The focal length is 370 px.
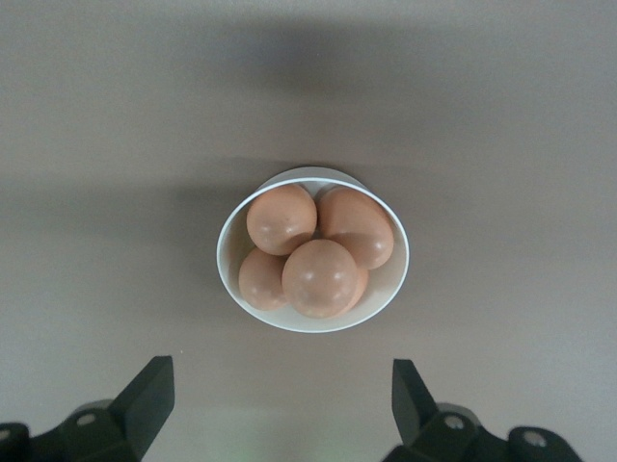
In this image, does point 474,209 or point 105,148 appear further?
point 474,209

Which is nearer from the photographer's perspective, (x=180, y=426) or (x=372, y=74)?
(x=372, y=74)

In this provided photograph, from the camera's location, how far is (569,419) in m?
0.405

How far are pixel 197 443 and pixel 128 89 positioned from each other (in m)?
0.389

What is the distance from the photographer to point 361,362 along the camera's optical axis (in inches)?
13.90

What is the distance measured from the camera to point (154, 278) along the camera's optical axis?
29.7 centimetres

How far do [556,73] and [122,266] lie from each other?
1.063ft

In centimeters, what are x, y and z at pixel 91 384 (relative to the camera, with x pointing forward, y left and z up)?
(36.9, 21.9, -15.2)

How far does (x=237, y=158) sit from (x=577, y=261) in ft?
0.893

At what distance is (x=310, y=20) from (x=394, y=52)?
1.98 inches

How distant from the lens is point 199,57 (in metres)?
0.212

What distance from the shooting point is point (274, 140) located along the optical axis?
0.238 meters

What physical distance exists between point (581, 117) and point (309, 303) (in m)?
0.205

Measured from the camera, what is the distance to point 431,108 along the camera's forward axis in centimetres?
22.8

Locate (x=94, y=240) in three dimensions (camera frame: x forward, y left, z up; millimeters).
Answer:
(277, 162, -6)

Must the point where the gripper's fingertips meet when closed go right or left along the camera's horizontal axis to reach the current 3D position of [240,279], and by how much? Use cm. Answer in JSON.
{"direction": "left", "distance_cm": 3.4}

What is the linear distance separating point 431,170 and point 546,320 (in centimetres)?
18.9

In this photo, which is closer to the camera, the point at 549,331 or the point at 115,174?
the point at 115,174

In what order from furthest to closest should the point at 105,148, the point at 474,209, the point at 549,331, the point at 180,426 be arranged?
the point at 180,426, the point at 549,331, the point at 474,209, the point at 105,148

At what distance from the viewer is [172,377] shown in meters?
0.152

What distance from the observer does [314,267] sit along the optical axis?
20.2cm

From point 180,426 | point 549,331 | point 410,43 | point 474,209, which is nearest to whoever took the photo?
point 410,43

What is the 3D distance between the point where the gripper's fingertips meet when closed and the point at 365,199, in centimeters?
10.8

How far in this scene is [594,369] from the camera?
0.361 meters

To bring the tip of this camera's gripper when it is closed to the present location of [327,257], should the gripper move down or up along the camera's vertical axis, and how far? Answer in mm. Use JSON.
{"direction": "up", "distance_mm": 46}

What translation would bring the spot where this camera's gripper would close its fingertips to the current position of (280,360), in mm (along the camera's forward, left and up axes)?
(187, 18, -61)

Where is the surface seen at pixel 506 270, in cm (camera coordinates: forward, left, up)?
(29.5, -15.6, -3.1)
